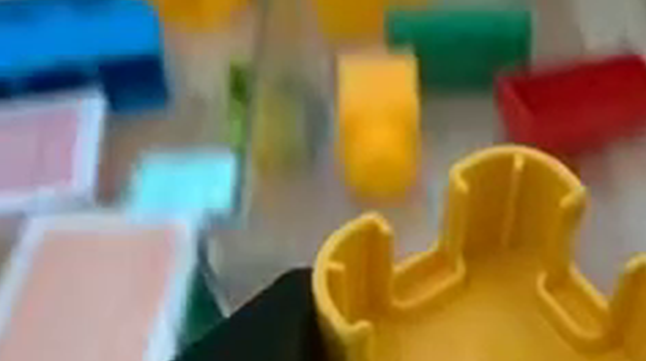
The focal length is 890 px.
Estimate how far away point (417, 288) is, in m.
0.108
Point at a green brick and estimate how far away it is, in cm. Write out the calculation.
Location: (469, 42)
Edges: (395, 47), (529, 47)
Size in pixels = 529 - 395 = 134 px
True size: about 5.9 cm
Distance = focal length * true size / size in pixels = 890 * 5.9 / 134 = 39.2 cm
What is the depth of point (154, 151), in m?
0.380
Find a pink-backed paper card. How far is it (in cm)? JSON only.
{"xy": [80, 318], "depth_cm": 28.8}
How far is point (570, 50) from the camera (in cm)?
43.1
